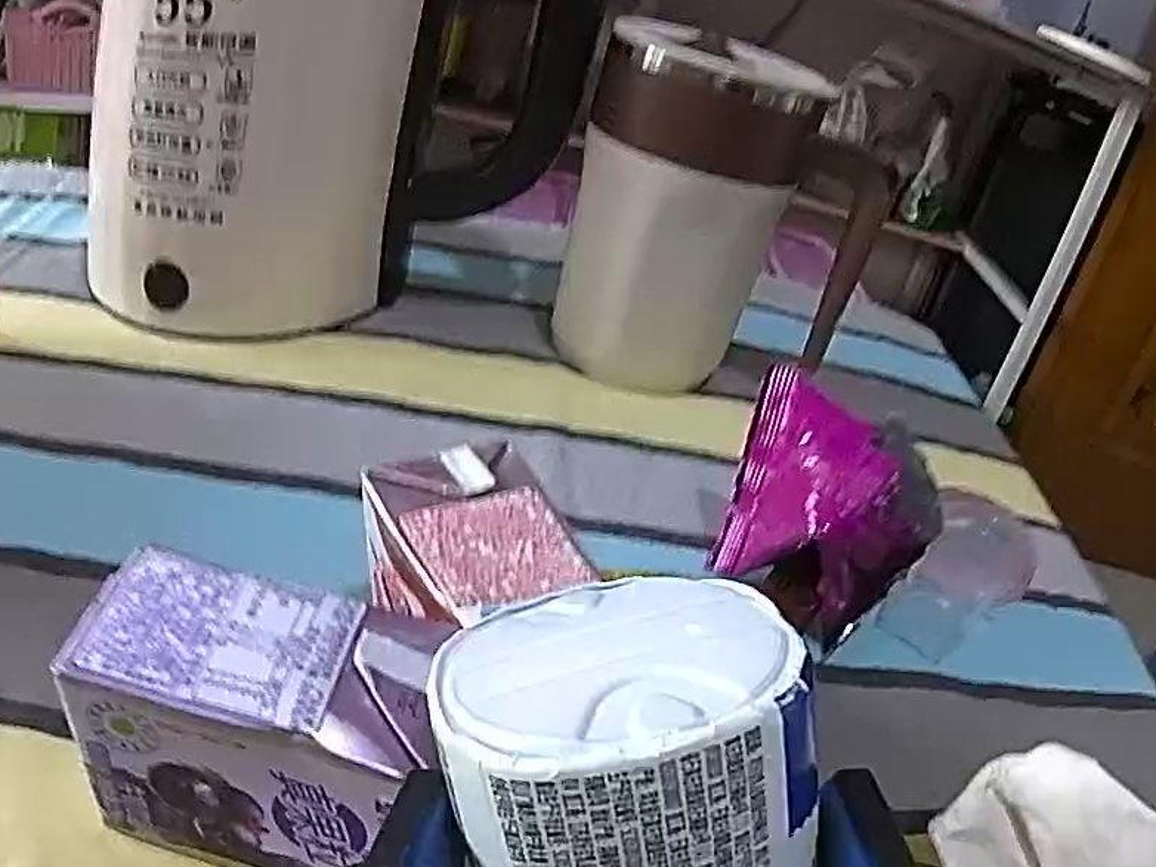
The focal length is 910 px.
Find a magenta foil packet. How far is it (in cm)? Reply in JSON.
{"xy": [816, 479], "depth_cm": 24.9}
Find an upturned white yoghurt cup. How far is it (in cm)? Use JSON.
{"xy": [640, 790], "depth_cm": 9.2}
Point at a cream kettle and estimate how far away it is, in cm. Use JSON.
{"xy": [257, 114], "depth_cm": 26.6}
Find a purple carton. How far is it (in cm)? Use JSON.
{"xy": [228, 720], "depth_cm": 13.5}
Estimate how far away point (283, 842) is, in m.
0.15
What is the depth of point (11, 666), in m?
0.18
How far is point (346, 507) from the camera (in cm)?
26.1
